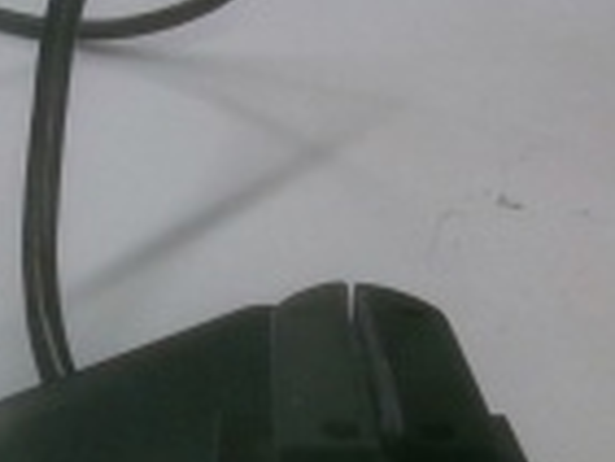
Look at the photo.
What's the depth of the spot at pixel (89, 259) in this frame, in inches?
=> 9.5 inches
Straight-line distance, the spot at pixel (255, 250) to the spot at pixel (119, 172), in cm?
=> 4.9 centimetres
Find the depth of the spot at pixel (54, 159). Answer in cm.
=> 19.6 centimetres
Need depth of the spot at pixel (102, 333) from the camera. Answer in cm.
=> 22.1 centimetres
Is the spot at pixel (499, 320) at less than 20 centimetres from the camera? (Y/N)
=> N
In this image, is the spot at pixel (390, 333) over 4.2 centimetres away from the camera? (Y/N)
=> Y
